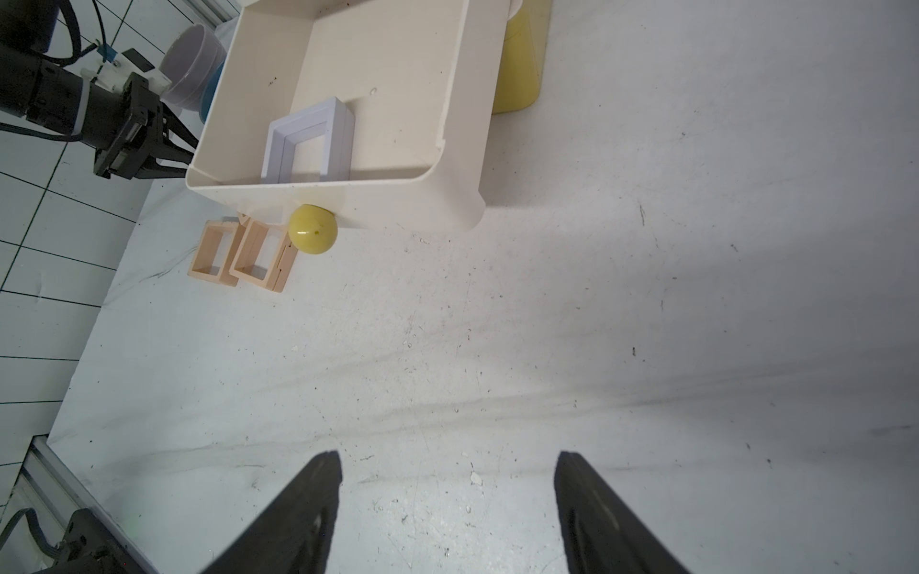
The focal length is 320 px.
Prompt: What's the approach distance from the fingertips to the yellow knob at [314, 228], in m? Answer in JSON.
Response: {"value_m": 0.123}

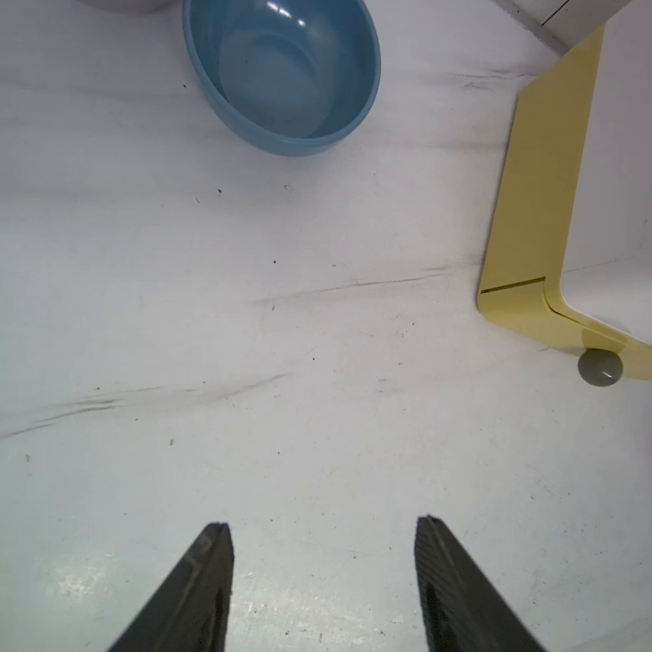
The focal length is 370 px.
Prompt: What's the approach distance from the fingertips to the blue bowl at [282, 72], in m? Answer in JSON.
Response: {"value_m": 0.221}

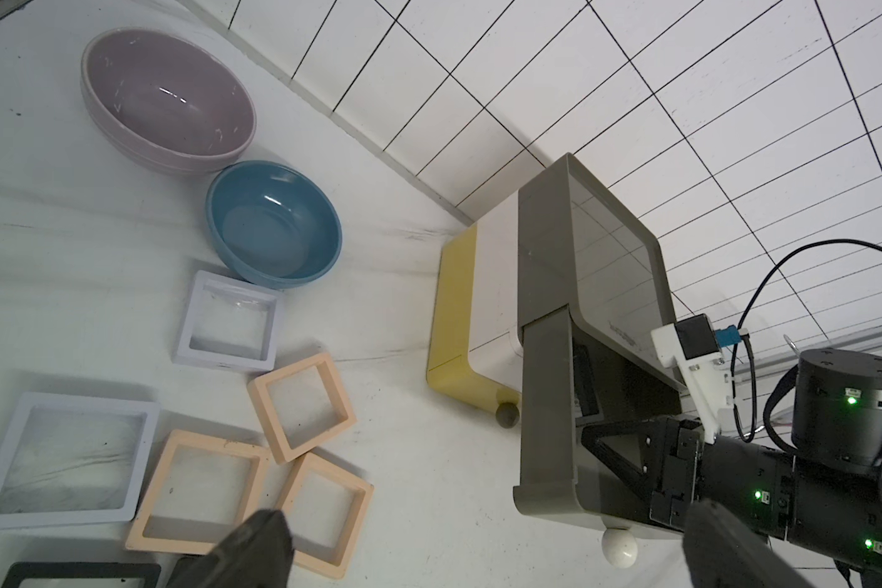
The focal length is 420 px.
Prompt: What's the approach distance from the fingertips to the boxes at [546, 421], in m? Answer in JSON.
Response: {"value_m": 0.180}

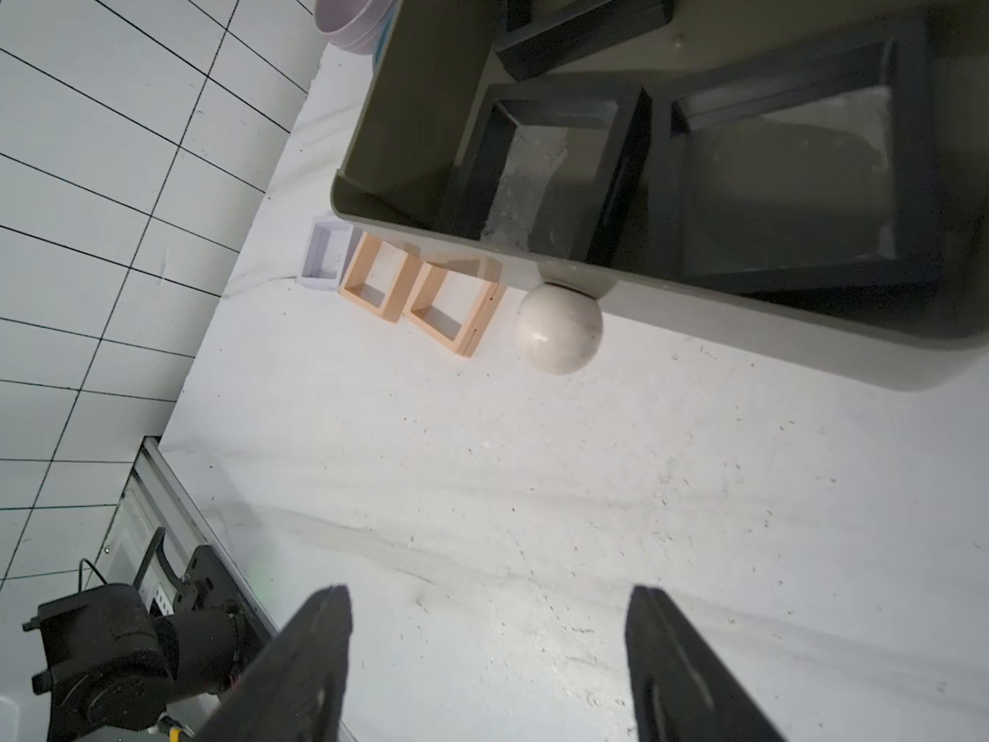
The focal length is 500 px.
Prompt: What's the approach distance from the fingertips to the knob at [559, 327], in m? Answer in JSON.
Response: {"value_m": 0.072}

